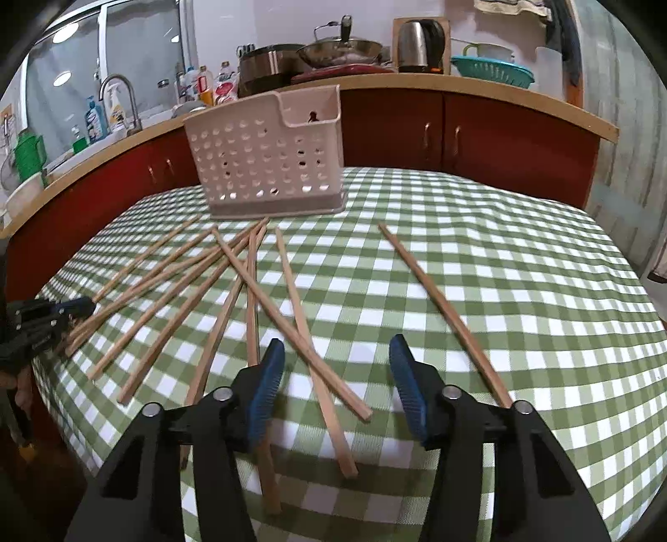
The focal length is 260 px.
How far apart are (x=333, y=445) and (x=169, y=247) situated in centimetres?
29.7

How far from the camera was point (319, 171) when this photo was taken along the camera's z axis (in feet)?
0.829

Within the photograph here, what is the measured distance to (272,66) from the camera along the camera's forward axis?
0.731 m

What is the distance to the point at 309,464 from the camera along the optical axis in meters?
0.099

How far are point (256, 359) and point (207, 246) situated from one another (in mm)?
175

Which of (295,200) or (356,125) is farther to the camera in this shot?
(356,125)

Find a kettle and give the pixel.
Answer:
(417, 46)

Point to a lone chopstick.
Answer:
[442,309]

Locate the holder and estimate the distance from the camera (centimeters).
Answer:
(267,159), 24.7 centimeters

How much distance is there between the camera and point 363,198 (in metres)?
0.312

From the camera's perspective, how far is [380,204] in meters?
0.294

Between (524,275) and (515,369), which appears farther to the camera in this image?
(524,275)

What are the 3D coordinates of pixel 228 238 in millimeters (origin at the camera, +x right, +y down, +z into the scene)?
(-120, -49, 269)

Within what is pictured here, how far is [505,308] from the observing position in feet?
0.511

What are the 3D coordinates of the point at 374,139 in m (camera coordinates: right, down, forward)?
(0.102, -0.369, 0.588)

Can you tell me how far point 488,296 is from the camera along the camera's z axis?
16.7 centimetres

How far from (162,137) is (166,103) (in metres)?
0.752

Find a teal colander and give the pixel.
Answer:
[492, 71]

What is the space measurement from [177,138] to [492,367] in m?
0.935

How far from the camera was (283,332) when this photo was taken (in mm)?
162

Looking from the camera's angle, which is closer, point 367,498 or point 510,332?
point 367,498
